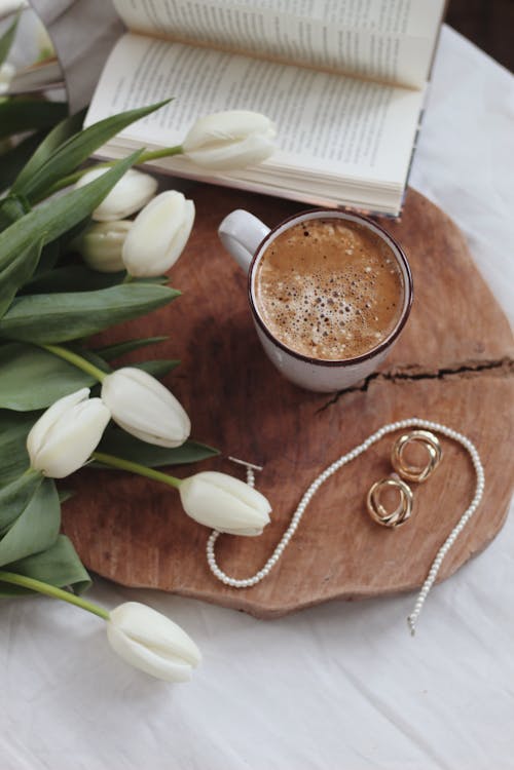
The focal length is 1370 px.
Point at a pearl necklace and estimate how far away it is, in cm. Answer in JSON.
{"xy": [334, 469], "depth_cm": 74.9}
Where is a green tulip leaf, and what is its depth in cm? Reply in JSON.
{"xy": [78, 151], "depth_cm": 72.3}
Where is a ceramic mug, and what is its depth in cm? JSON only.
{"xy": [284, 357], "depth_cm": 70.7}
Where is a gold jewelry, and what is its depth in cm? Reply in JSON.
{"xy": [415, 469], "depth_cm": 74.7}
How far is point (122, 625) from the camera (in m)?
0.687
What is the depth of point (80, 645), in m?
0.748
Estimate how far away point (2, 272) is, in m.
0.691
